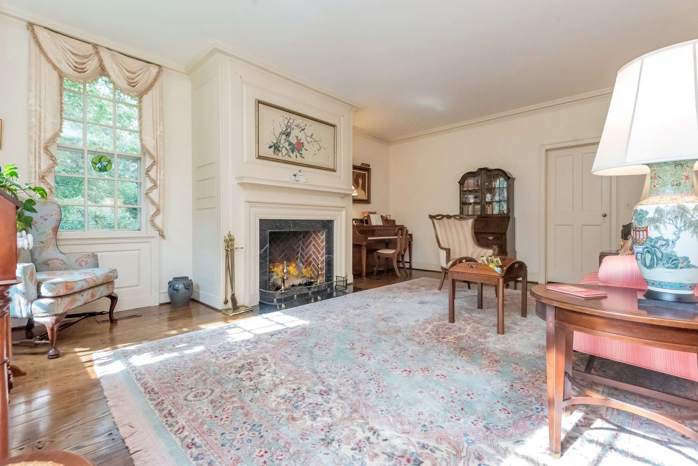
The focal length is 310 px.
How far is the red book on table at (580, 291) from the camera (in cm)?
125.6
